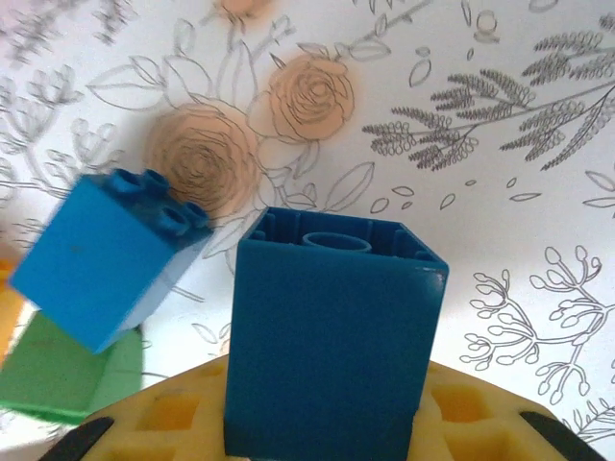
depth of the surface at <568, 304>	0.121m
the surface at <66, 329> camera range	0.101m
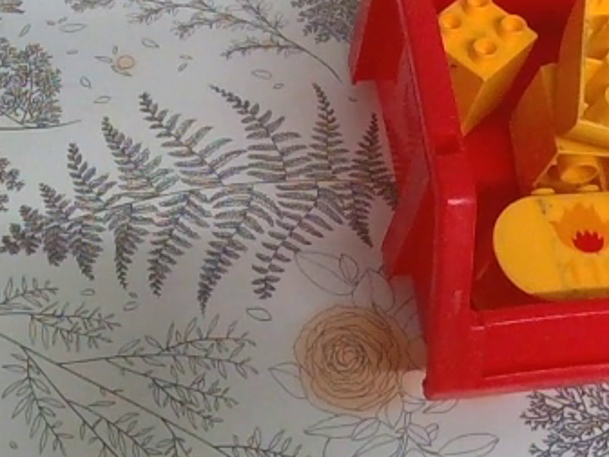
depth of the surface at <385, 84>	0.298m
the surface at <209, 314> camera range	0.252m
